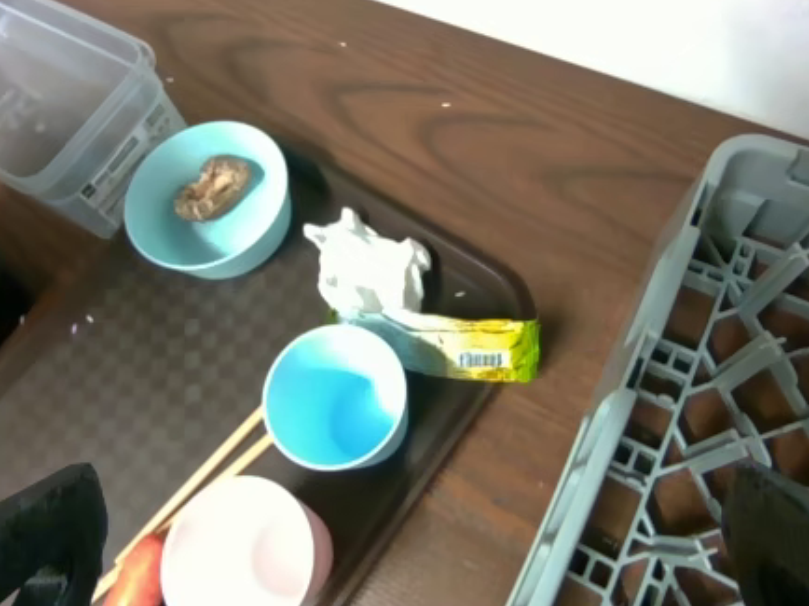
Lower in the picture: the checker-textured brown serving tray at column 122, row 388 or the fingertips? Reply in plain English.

In the picture, the fingertips appear lower than the checker-textured brown serving tray at column 122, row 388.

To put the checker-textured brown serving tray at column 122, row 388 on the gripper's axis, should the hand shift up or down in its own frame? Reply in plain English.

To aim directly at the checker-textured brown serving tray at column 122, row 388, the end effector must shift, in its own frame, down.

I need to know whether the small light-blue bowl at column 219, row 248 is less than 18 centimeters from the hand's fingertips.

no

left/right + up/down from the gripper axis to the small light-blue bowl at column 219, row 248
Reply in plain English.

In the gripper's own frame, pointing the fingers straight at the small light-blue bowl at column 219, row 248 calls for a shift of 15 centimeters left and 9 centimeters down.

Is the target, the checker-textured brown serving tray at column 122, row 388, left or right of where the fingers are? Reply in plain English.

The side of the gripper that the checker-textured brown serving tray at column 122, row 388 is on is the left.

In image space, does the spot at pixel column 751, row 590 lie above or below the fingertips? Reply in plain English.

In the shot, the spot at pixel column 751, row 590 is below the fingertips.

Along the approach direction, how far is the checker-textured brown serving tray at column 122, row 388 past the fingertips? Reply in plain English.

In the pointing direction, the distance still to close between the jaws and the checker-textured brown serving tray at column 122, row 388 is 29 centimeters.

